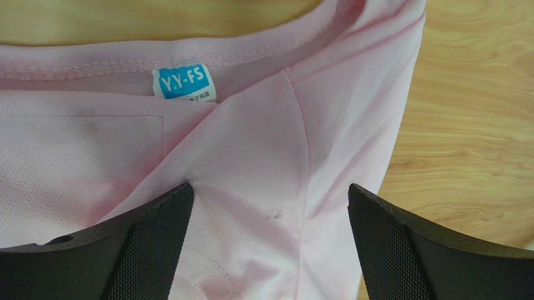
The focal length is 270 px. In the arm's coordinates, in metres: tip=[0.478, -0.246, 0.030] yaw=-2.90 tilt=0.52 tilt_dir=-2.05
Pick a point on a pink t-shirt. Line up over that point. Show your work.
Pink t-shirt: at (269, 149)
Spot straight below the gripper: (265, 180)
Offset right in the picture ~ 0.004 m
Offset up in the picture ~ 0.019 m
Picture right, in the arm's axes = (cos(yaw), sin(yaw)) = (cos(-2.90), sin(-2.90)) = (-0.971, -0.239)
Picture up, in the arm's axes = (-sin(yaw), cos(yaw)) = (0.239, -0.971)
Move = offset right * picture right + offset up * picture up = 0.004 * (-0.971, -0.239) + 0.019 * (0.239, -0.971) = (0.001, -0.019) m
Goal = tip + move = (0.478, -0.246) + (0.001, -0.019) = (0.479, -0.265) m
Distance to move = sqrt(0.001**2 + (-0.019)**2) = 0.019 m
Lined up to begin with (within 0.02 m)? 0.019 < 0.02, so yes
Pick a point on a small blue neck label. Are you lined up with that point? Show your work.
Small blue neck label: at (182, 83)
Spot straight below the gripper: (265, 180)
Offset right in the picture ~ -0.038 m
Offset up in the picture ~ 0.057 m
Picture right, in the arm's axes = (cos(yaw), sin(yaw)) = (cos(-2.90), sin(-2.90)) = (-0.971, -0.239)
Picture up, in the arm's axes = (-sin(yaw), cos(yaw)) = (0.239, -0.971)
Move = offset right * picture right + offset up * picture up = -0.038 * (-0.971, -0.239) + 0.057 * (0.239, -0.971) = (0.051, -0.046) m
Goal = tip + move = (0.478, -0.246) + (0.051, -0.046) = (0.529, -0.292) m
Distance to move = sqrt(0.051**2 + (-0.046)**2) = 0.069 m
Lined up (within 0.02 m)? 0.069 >= 0.02, so no
